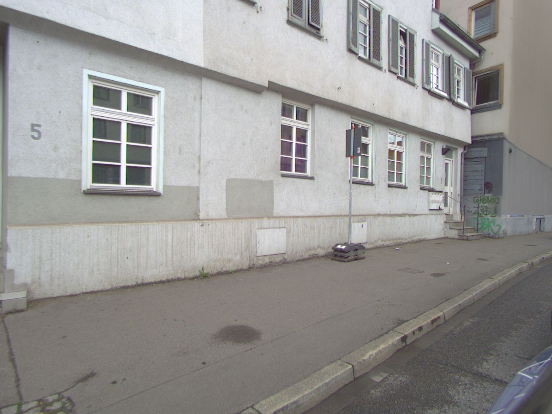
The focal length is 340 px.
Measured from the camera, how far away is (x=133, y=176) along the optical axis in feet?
17.2

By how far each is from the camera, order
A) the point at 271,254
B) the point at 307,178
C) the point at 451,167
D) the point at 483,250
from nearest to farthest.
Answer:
1. the point at 271,254
2. the point at 307,178
3. the point at 483,250
4. the point at 451,167

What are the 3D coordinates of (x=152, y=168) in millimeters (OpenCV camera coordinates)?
(-2023, -605, 5485)

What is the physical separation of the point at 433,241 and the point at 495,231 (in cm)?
443

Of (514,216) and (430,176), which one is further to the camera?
(514,216)

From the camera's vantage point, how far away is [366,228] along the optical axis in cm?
941

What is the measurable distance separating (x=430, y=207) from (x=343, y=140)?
5282 mm

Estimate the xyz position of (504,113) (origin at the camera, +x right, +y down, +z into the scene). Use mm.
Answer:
(8747, -3458, 13718)

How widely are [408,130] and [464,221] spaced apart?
4.76 meters

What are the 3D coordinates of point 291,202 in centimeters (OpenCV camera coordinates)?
(32, -9, 754)

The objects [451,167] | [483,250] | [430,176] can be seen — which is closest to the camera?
[483,250]

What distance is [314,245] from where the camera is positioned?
7957 millimetres

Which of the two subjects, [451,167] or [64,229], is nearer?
[64,229]

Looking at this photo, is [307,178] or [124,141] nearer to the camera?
[124,141]

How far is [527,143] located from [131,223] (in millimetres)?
15927

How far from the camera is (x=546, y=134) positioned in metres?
15.6

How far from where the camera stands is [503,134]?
1368cm

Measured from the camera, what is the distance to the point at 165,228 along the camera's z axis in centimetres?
538

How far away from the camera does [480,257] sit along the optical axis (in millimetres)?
8837

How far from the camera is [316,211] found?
26.7 feet

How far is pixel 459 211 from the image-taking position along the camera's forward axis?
14031mm

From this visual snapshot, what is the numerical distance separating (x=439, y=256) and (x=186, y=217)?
6314mm

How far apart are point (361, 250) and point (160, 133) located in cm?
508
